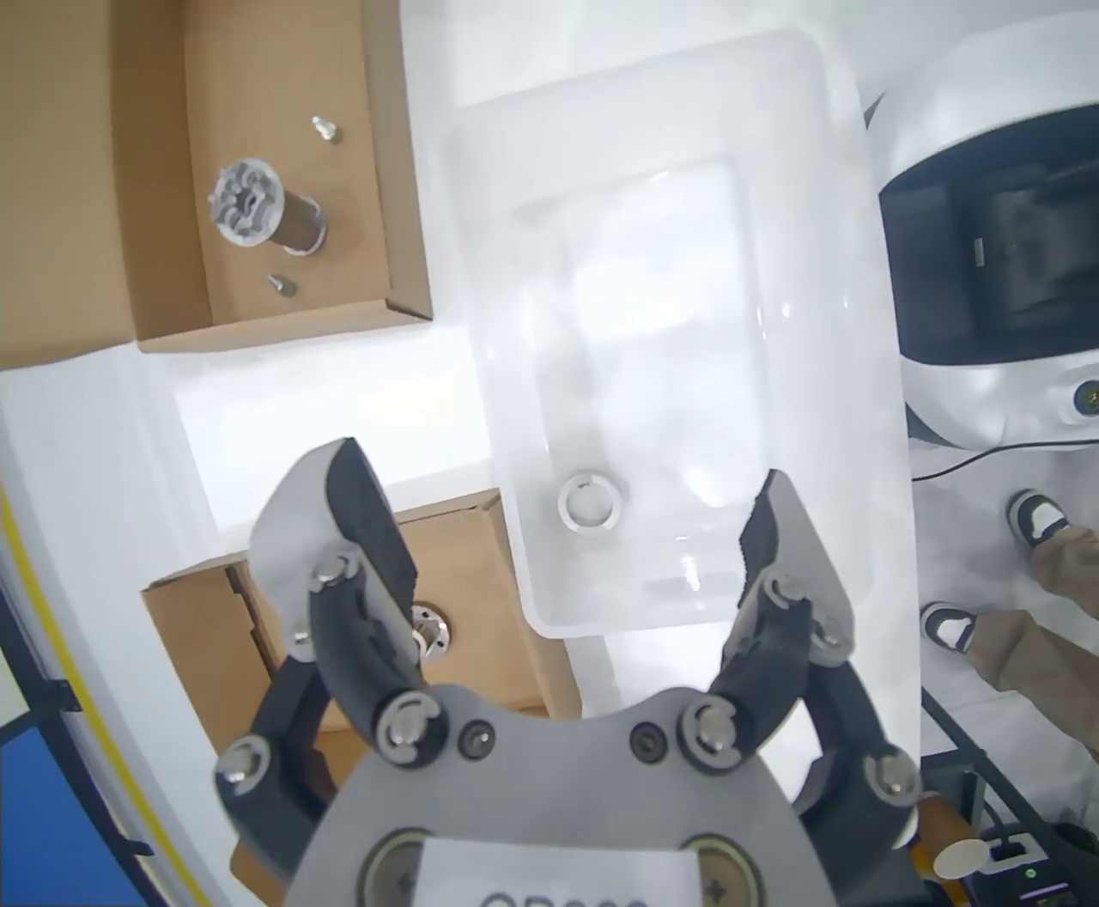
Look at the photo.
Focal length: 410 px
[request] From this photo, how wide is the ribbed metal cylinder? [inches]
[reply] 2.0 inches
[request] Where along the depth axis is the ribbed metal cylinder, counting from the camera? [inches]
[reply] 10.4 inches
